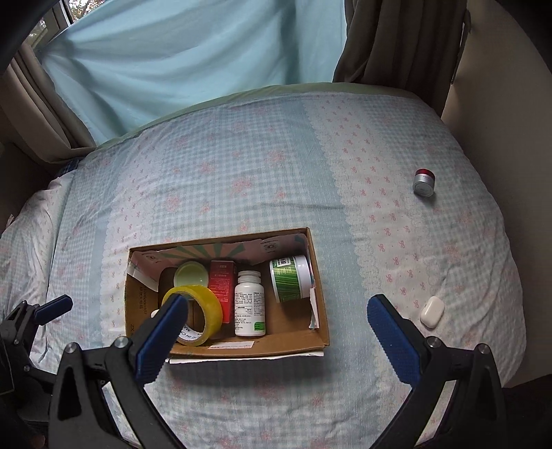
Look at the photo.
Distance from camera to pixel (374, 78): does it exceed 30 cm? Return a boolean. true
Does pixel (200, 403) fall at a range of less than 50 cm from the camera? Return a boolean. true
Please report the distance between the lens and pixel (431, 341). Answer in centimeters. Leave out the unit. 6.1
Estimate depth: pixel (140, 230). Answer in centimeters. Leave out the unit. 43.1
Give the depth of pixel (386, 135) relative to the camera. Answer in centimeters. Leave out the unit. 46.2
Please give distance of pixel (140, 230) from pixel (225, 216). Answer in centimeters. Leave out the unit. 22.4
